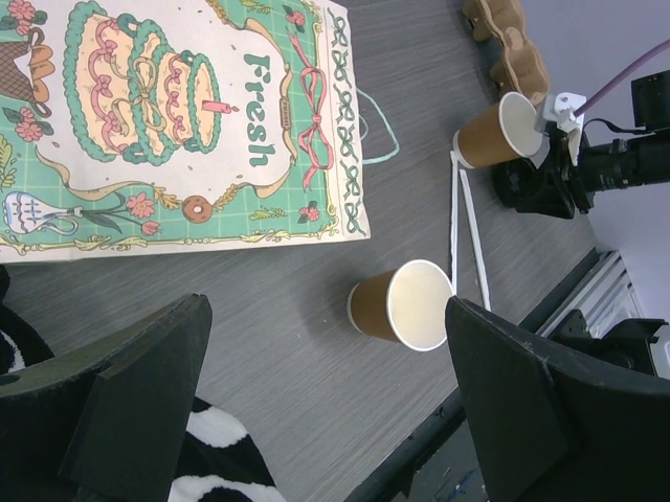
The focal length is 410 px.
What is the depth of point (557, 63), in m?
0.740
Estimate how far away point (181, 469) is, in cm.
27.3
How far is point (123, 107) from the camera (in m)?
0.248
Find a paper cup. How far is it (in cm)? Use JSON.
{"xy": [399, 305], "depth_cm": 39.0}
